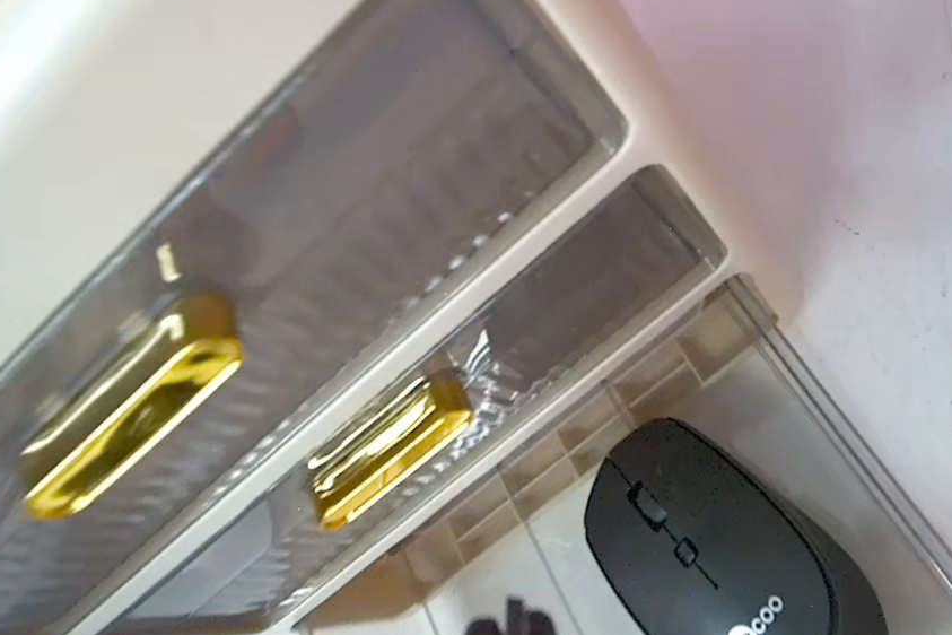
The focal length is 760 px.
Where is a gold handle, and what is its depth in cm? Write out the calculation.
Pixel: (178, 364)
Opposite edges: (100, 377), (160, 440)
Apparent size = √((160 - 100)² + (440 - 377)²) = 87 px
Actual size ≈ 1.5 cm
Distance from the camera = focal length · actual size / apparent size = 760 · 1.5 / 87 = 13.1 cm
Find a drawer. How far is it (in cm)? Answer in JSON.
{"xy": [442, 120], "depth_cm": 13.0}
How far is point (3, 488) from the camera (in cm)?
14.8
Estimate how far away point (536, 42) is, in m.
0.13
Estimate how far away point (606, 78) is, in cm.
14.0
